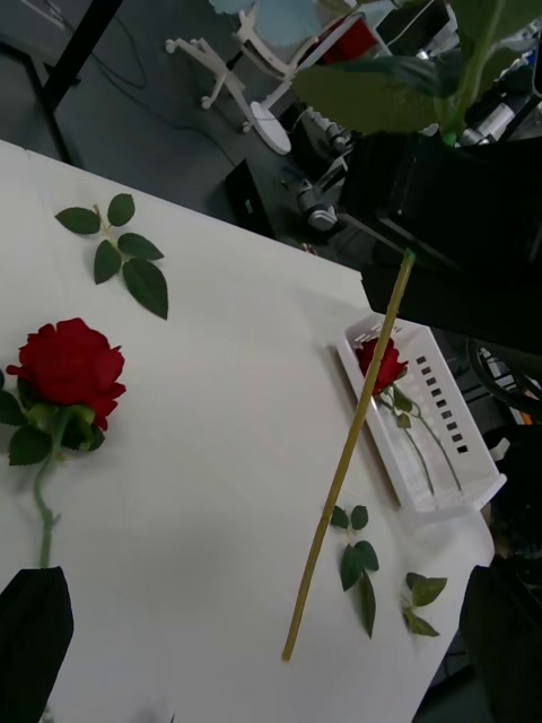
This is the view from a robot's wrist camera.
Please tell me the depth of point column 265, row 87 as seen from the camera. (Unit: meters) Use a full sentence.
Looking through the camera, point column 265, row 87 is about 3.92 m away.
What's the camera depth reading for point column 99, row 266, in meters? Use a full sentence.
Looking through the camera, point column 99, row 266 is about 0.47 m away.
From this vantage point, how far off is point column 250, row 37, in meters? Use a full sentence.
From the lens, point column 250, row 37 is about 2.70 m away.
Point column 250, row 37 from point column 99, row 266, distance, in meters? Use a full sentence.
distance from point column 250, row 37 to point column 99, row 266 is roughly 2.94 m
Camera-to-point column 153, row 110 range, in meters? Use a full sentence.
From where the picture was taken, point column 153, row 110 is about 2.36 m away.
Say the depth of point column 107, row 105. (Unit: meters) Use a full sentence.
The depth of point column 107, row 105 is 2.06 m.
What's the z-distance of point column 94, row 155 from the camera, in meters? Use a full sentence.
Point column 94, row 155 has a depth from the camera of 1.82 m.
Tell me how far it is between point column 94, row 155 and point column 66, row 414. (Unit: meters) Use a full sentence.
The Euclidean distance from point column 94, row 155 to point column 66, row 414 measures 1.83 m.
